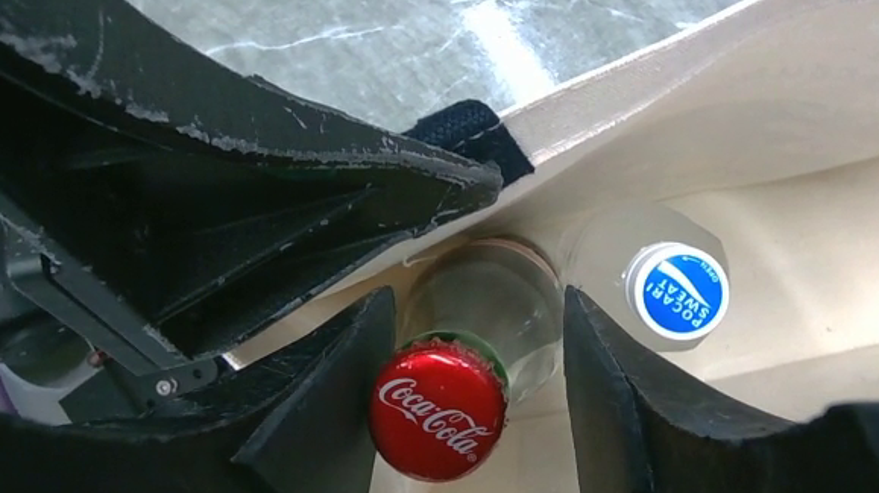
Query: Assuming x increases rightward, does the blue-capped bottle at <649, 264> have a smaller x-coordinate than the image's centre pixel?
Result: no
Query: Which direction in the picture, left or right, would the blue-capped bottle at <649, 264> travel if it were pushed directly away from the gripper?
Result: right
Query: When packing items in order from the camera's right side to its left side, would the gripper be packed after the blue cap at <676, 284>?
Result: yes
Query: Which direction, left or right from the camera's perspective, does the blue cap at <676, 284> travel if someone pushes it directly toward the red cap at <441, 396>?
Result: left
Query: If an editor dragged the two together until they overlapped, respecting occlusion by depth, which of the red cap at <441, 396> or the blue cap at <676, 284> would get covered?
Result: the blue cap
